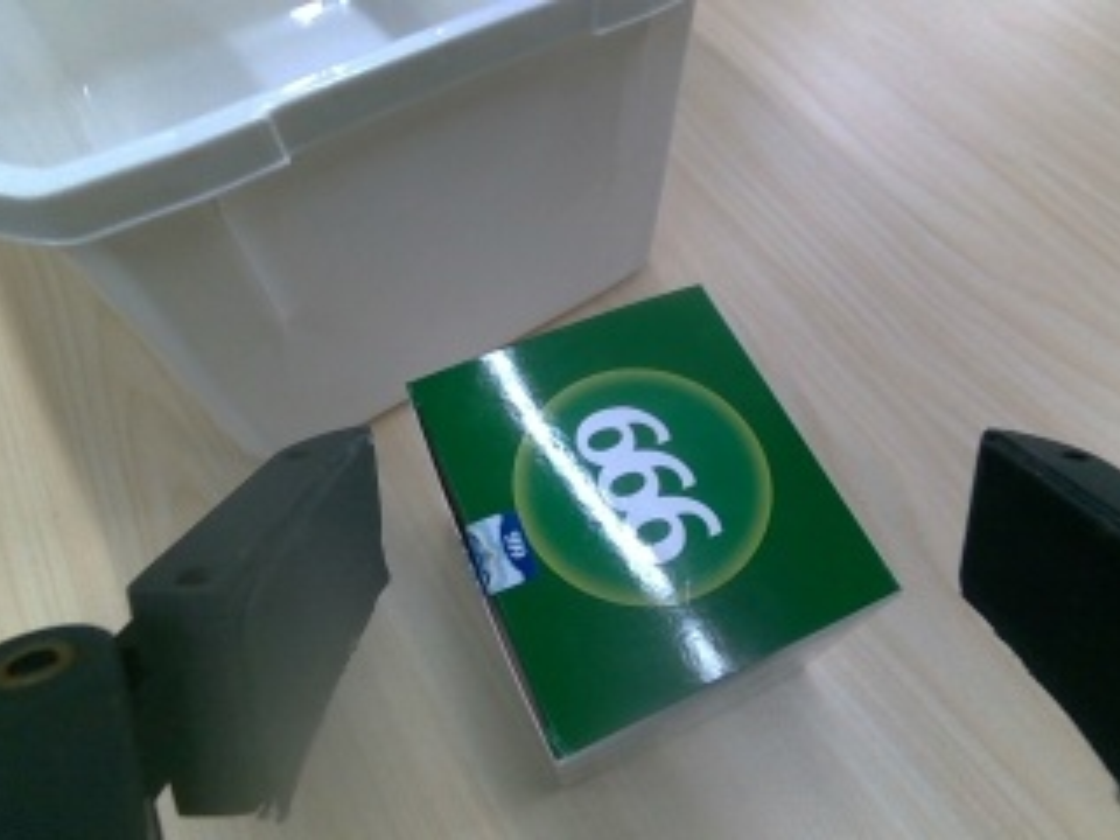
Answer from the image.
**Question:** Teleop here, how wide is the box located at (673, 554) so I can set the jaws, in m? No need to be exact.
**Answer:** roughly 0.07 meters

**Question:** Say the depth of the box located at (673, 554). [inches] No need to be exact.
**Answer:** The depth is 6 inches.

